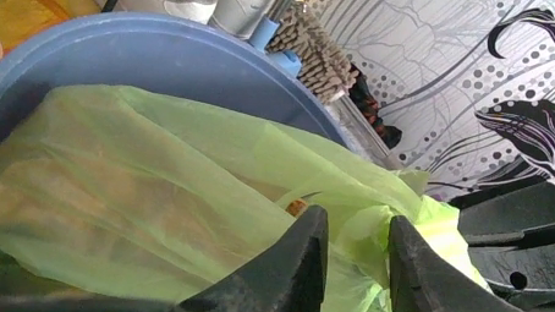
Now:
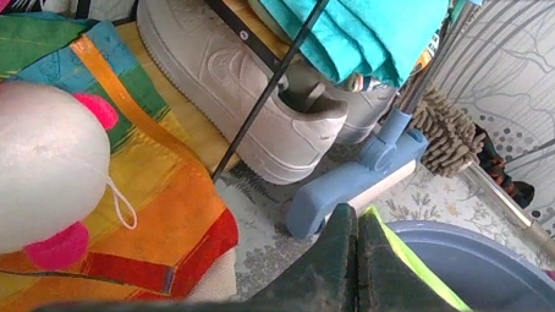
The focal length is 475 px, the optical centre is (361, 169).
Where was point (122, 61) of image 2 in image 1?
out of view
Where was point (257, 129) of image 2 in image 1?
[131, 3]
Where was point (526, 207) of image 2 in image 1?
[393, 148]
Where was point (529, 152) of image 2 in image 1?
[400, 99]
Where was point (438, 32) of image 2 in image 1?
out of view
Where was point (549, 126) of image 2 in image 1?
[417, 76]
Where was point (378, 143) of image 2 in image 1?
[248, 46]
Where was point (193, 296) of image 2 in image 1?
[49, 124]
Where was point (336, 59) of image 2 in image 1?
out of view
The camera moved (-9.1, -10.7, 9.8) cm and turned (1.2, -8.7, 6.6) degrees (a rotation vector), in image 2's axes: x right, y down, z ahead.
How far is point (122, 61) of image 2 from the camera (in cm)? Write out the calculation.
Match in image 1: out of view, so can't triangulate
Depth by eye ≈ 45.3 cm
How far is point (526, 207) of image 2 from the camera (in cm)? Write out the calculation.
Match in image 1: (393, 148)
Lens distortion: small
Without the rotation = (393, 148) rotated by (-1.2, 8.7, -6.6) degrees = (464, 150)
Parallax in x = 464 - 526 = -62 px
Pixels from centre = 464 - 361 = 103 px
Depth = (focal length * move right - pixels from centre * move ahead) / parallax = (475 * (-9.1) - 103 * 9.8) / (-62) = (-4322.5 - 1009.4) / (-62) = -5331.9 / (-62) = 86.0 cm
